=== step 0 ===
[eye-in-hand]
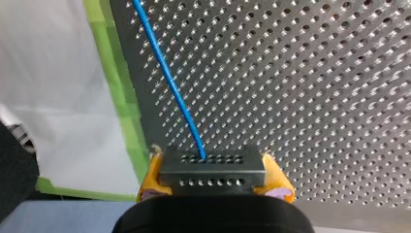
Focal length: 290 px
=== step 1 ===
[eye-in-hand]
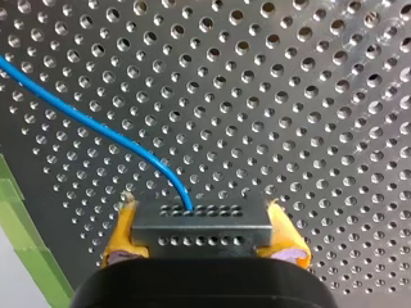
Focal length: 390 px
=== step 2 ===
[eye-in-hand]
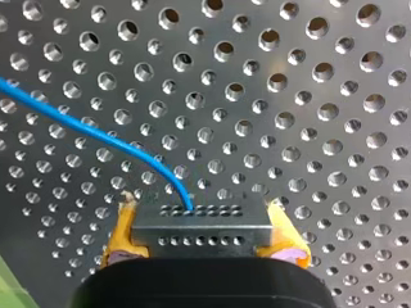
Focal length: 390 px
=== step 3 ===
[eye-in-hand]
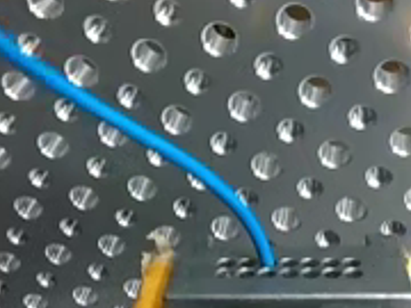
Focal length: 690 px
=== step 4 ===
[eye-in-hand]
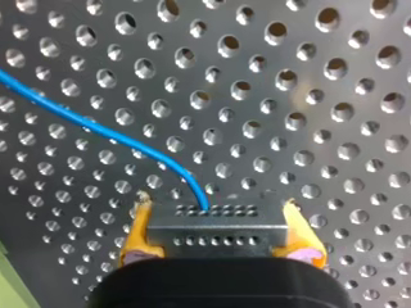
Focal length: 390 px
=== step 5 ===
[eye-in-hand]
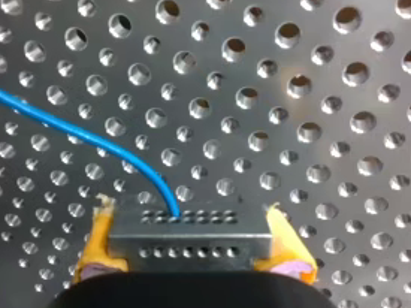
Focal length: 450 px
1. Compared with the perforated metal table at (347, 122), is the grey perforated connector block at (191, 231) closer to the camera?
Yes.
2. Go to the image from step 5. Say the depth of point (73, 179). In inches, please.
Approx. 8.5 inches.
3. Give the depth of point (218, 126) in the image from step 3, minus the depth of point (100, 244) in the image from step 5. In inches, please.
3.2 inches.
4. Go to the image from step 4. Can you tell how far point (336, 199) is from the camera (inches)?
Approx. 7.8 inches.
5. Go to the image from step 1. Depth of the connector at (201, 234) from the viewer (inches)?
Approx. 4.4 inches.
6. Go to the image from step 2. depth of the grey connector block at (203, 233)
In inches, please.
Approx. 4.4 inches.
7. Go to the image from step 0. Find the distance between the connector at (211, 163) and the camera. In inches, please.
Approx. 4.7 inches.
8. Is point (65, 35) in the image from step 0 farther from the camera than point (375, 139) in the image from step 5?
Yes.
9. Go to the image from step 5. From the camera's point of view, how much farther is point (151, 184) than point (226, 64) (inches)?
Approx. 1.4 inches.
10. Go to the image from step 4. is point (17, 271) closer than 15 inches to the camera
Yes.
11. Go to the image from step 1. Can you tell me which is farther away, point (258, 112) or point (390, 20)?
Point (258, 112).
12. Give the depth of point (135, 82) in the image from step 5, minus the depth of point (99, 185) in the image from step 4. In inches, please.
-1.3 inches.
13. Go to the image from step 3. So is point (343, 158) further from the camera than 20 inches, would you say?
No.
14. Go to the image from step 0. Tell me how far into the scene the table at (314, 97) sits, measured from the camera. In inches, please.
Approx. 14.7 inches.
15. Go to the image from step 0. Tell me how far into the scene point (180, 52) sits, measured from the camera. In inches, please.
Approx. 15.2 inches.
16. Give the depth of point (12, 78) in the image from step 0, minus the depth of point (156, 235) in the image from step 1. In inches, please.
16.2 inches.
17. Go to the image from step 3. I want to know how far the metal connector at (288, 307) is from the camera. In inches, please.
Approx. 4.4 inches.
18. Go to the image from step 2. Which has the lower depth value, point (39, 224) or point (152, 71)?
Point (152, 71).
